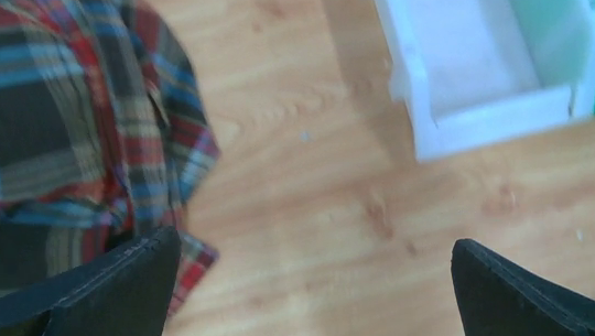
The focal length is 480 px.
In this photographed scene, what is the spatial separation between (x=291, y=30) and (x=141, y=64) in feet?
0.380

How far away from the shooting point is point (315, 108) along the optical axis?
14.04 inches

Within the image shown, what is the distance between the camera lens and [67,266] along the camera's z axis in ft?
0.970

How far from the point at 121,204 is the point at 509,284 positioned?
256mm

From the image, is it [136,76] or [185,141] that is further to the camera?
[185,141]

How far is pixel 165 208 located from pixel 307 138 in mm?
112

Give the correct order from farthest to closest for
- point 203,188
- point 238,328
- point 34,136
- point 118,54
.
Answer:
point 203,188, point 238,328, point 118,54, point 34,136

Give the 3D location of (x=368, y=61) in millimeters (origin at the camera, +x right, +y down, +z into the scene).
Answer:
(54, -81, 361)

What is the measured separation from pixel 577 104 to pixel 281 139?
20.1 cm

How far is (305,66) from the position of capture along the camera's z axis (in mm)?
364

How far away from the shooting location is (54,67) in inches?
11.10

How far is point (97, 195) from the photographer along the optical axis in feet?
0.988

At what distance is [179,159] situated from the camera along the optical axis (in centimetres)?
34.5

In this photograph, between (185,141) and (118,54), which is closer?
(118,54)

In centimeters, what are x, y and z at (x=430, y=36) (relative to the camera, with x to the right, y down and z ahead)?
(10.0, -9.9, 35.8)

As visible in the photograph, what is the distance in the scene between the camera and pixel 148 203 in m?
0.306

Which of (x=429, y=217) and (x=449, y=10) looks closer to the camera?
(x=429, y=217)

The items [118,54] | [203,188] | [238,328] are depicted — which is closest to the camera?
[118,54]

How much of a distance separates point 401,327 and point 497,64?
0.668 feet

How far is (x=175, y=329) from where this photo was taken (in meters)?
0.331

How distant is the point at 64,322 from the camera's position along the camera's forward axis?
84 millimetres

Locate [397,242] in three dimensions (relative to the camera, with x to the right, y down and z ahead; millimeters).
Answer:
(70, 53, 331)

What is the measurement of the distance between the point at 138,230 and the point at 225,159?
0.086 metres
